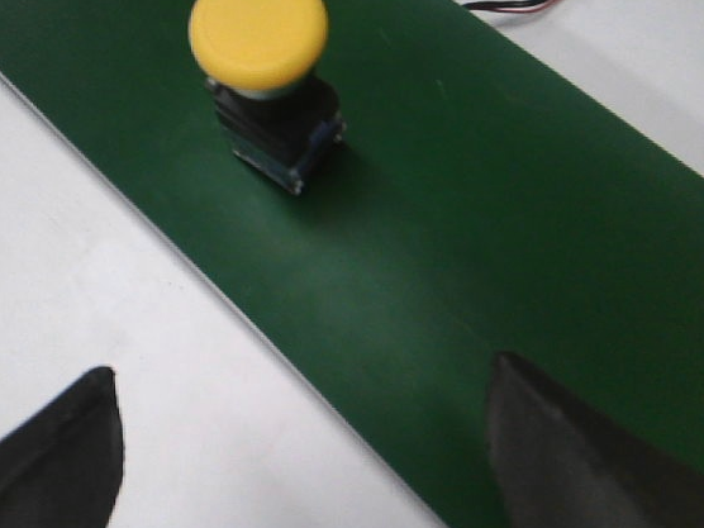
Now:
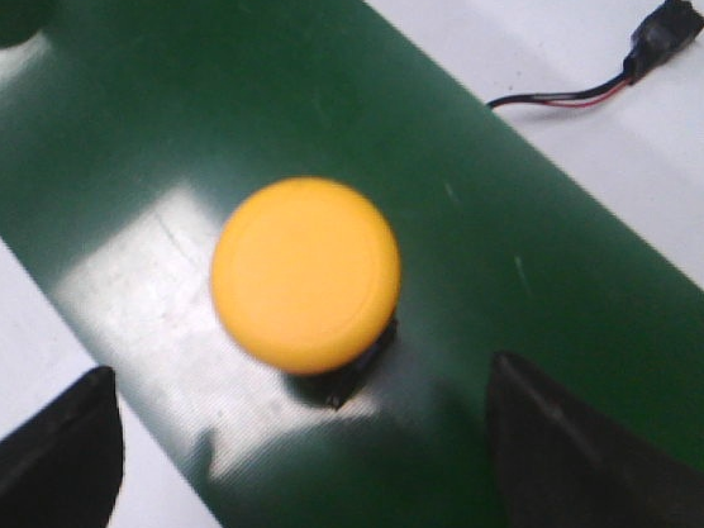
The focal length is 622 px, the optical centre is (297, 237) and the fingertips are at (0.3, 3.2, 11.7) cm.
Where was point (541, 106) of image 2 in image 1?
[495, 14]
